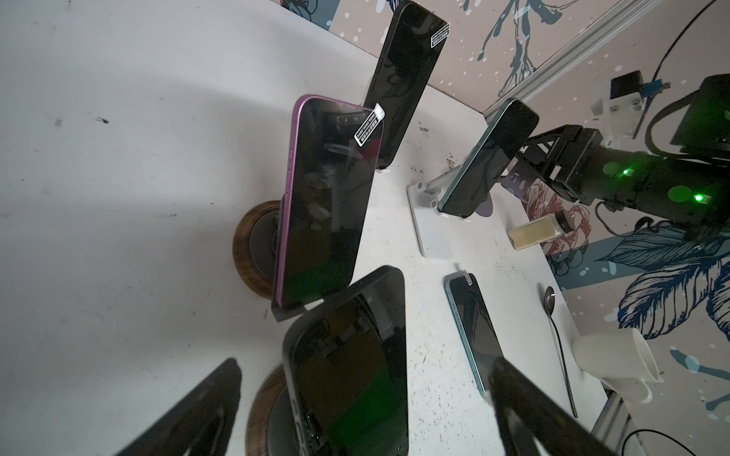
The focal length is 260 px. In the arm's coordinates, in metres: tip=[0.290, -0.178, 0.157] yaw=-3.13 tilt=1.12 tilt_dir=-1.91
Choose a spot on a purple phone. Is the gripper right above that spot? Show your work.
Purple phone: pixel (323, 196)
Spot straight below the gripper: (333, 370)
Gap right in the picture ≈ -0.002 m
Gap up in the picture ≈ 0.100 m
Picture right, in the arm's axes = (cos(yaw), sin(yaw)) = (cos(-3.13), sin(-3.13)) = (-1.000, -0.012)
Picture up, in the arm's axes = (-sin(yaw), cos(yaw)) = (0.012, -1.000)
Move = gap right × picture right + gap up × picture up = -0.002 × (-1.000, -0.012) + 0.100 × (0.012, -1.000) = (0.003, -0.100) m
New position = tip + move = (0.290, -0.178) + (0.003, -0.100) = (0.293, -0.278) m
Distance to move = √(0.003² + (-0.100)²) = 0.100 m
Lined up (within 0.02 m)? 0.100 ≥ 0.02, so no
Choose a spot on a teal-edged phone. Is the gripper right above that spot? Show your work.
Teal-edged phone: pixel (490, 158)
Spot straight below the gripper: (333, 370)
Gap right in the picture ≈ 0.202 m
Gap up in the picture ≈ 0.220 m
Picture right, in the arm's axes = (cos(yaw), sin(yaw)) = (cos(-3.13), sin(-3.13)) = (-1.000, -0.012)
Picture up, in the arm's axes = (-sin(yaw), cos(yaw)) = (0.012, -1.000)
Move = gap right × picture right + gap up × picture up = 0.202 × (-1.000, -0.012) + 0.220 × (0.012, -1.000) = (-0.199, -0.222) m
New position = tip + move = (0.290, -0.178) + (-0.199, -0.222) = (0.091, -0.400) m
Distance to move = √((-0.199)² + (-0.222)²) = 0.298 m
Lined up (within 0.02 m)? 0.298 ≥ 0.02, so no
